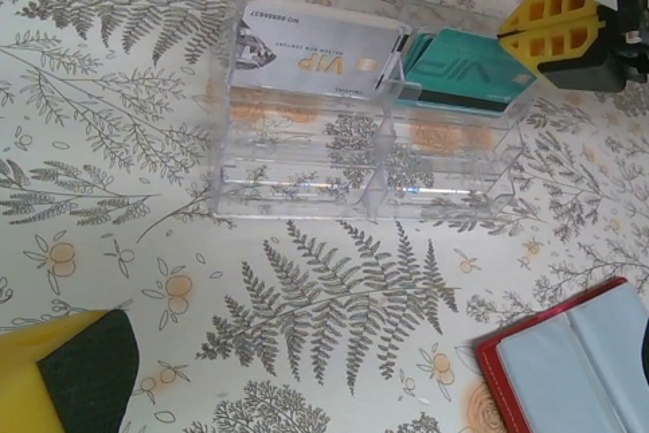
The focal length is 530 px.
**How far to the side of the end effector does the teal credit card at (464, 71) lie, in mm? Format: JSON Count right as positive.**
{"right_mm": 49}

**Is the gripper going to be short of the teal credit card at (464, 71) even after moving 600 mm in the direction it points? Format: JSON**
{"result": false}

